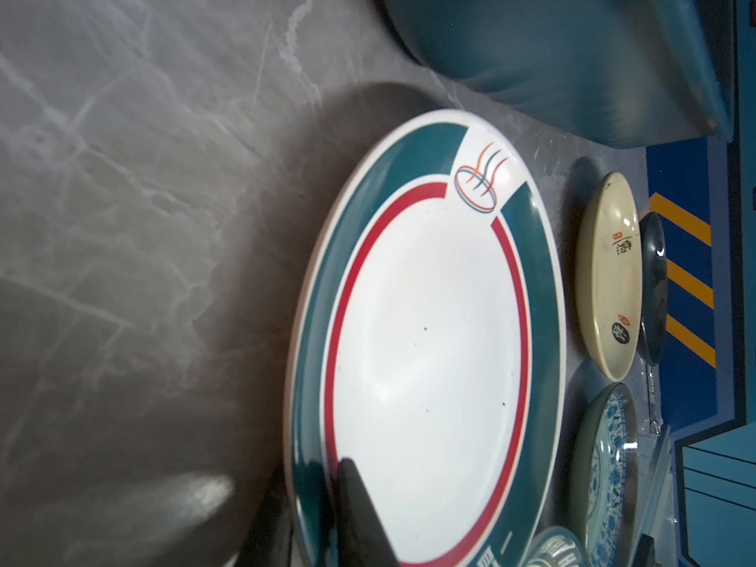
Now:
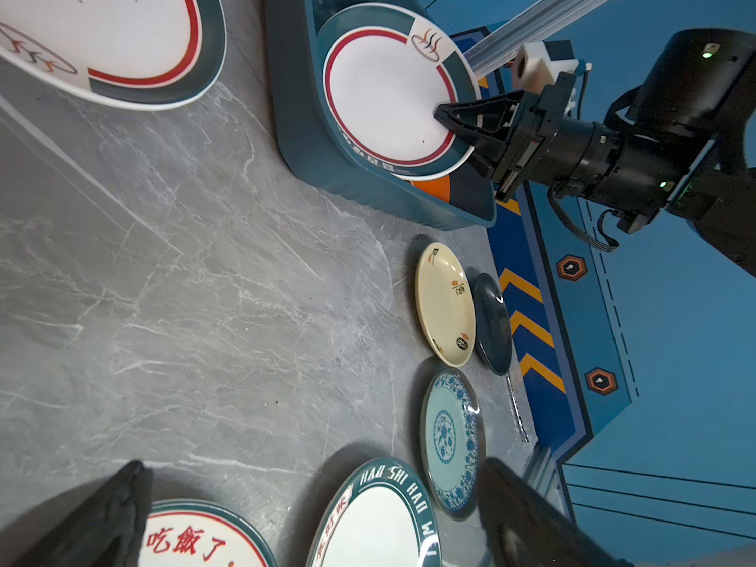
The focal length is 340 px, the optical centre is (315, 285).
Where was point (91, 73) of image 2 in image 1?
out of view
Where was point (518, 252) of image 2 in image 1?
[688, 172]
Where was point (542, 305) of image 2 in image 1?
[709, 249]
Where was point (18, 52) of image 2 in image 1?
out of view
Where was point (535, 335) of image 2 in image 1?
[685, 290]
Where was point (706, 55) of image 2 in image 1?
moved
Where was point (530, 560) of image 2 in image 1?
on the gripper
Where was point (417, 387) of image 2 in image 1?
[566, 420]
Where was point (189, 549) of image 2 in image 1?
out of view
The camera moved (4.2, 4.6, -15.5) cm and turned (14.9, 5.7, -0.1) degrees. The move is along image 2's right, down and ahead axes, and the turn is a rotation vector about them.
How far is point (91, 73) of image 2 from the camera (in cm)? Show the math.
In image 1: out of view, so can't triangulate
Depth ≈ 19.5 cm
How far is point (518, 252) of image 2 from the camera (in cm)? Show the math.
In image 1: (688, 172)
Lens distortion: small, but non-square pixels can throw off triangulation
Depth ≈ 67.8 cm
